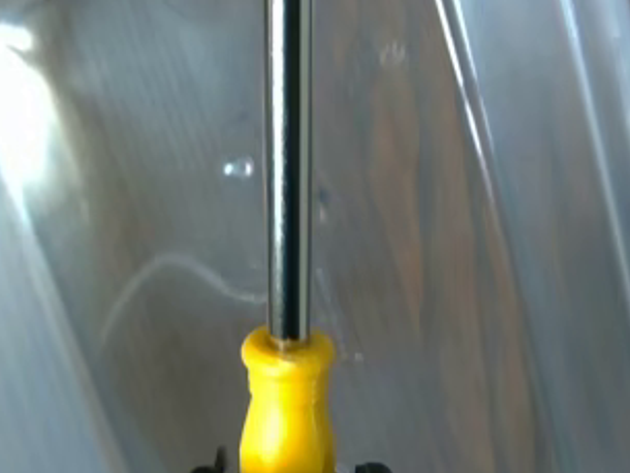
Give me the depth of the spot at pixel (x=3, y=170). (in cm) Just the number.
23.3
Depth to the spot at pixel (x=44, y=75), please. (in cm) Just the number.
22.7
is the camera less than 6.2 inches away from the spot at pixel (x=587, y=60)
No.
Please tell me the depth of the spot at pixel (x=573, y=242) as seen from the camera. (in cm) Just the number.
23.4
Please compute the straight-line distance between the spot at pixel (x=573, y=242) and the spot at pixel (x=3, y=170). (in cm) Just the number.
20.0
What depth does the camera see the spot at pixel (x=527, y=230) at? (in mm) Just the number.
234
